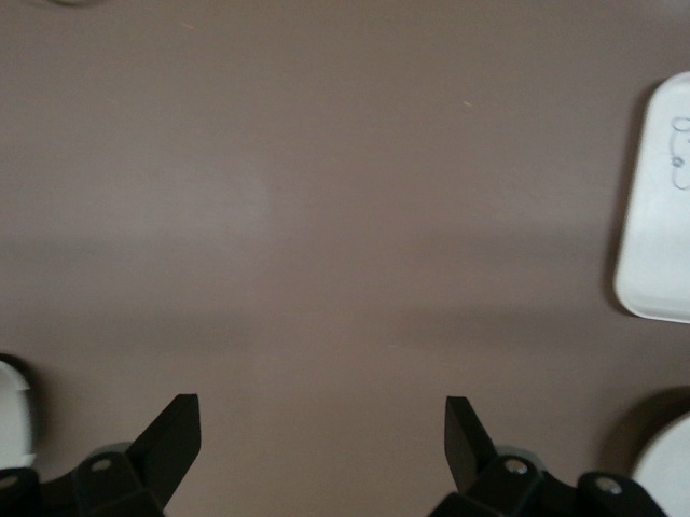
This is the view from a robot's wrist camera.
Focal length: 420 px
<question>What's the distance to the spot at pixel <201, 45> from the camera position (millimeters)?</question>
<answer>~393 millimeters</answer>
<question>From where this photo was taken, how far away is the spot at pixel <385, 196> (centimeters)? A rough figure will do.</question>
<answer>~40 centimeters</answer>
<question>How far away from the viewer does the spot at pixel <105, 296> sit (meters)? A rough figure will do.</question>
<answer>~0.42 meters</answer>
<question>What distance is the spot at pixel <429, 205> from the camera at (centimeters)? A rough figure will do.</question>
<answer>~40 centimeters</answer>
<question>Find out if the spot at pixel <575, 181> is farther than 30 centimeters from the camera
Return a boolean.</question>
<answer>true</answer>
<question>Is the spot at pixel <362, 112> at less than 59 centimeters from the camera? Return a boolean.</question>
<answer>true</answer>
